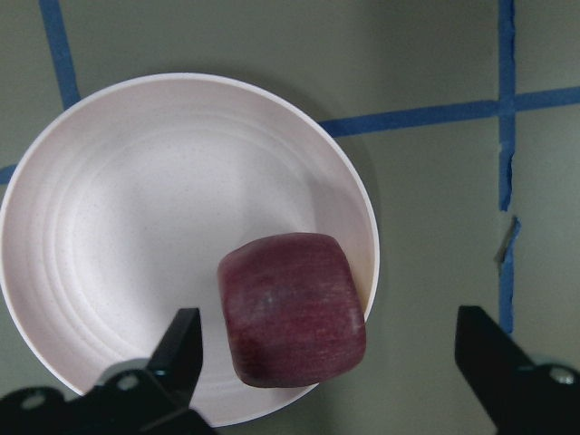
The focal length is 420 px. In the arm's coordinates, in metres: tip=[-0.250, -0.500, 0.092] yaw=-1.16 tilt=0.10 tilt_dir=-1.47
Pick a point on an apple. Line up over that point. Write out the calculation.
Apple: at (292, 307)
Where the gripper would land: (320, 292)
Offset right in the picture ≈ -0.012 m
Offset up in the picture ≈ -0.006 m
Picture right, in the arm's axes = (cos(yaw), sin(yaw)) = (cos(-1.16), sin(-1.16)) = (0.399, -0.917)
Picture up, in the arm's axes = (-sin(yaw), cos(yaw)) = (0.917, 0.399)
Move = offset right × picture right + offset up × picture up = -0.012 × (0.399, -0.917) + (-0.006) × (0.917, 0.399) = (-0.010, 0.009) m
New position = tip + move = (-0.250, -0.500) + (-0.010, 0.009) = (-0.260, -0.491) m
Length of the move = √((-0.010)² + 0.009²) = 0.013 m
Lined up before moving (within 0.02 m)? 0.013 < 0.02, so yes
